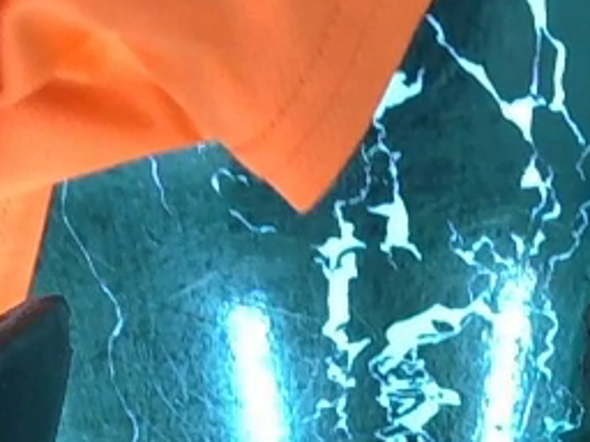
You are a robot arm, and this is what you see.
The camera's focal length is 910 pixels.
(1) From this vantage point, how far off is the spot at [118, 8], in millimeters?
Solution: 155mm
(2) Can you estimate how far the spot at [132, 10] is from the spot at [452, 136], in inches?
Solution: 3.6in
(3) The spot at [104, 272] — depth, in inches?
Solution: 9.0in
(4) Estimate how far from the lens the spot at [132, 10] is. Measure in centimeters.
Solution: 15.5cm
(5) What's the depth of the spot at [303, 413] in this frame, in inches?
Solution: 10.7in
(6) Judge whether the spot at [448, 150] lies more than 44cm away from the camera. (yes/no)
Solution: no
